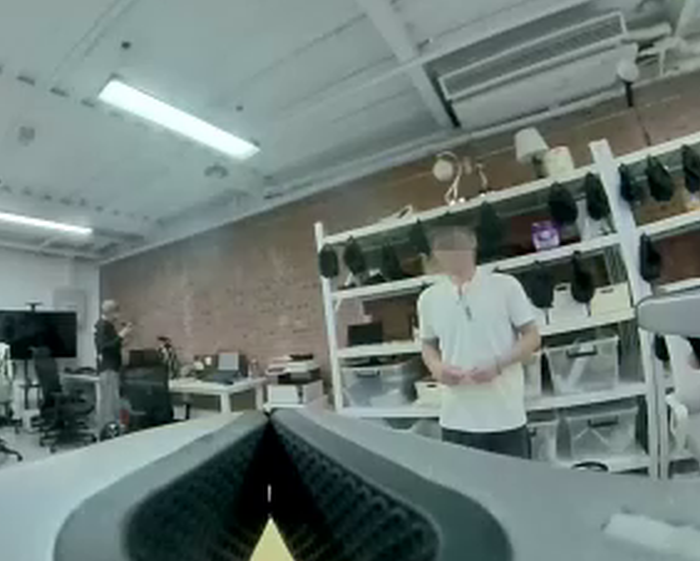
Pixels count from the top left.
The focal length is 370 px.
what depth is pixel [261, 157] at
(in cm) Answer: 340.1
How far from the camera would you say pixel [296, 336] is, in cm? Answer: 364.2
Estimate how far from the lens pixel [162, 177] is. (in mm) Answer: 3339
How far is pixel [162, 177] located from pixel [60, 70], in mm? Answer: 1739
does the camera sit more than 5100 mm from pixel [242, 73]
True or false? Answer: false
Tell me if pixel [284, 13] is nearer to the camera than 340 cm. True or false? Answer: true
